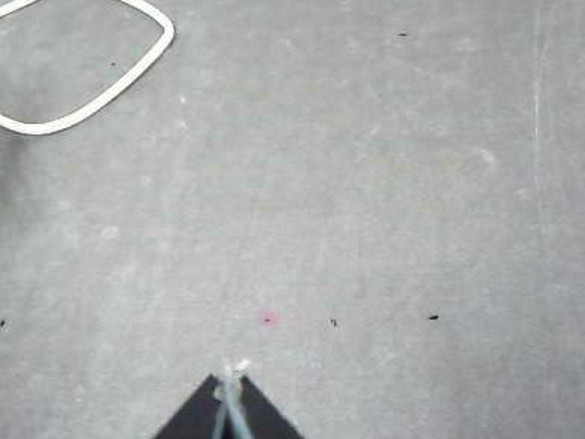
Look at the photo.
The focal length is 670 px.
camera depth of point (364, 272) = 38.7 centimeters
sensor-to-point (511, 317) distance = 36.0 centimeters
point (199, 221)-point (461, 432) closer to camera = point (461, 432)
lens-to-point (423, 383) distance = 34.1 centimeters
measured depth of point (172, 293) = 38.9 centimeters
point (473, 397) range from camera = 33.4 centimeters
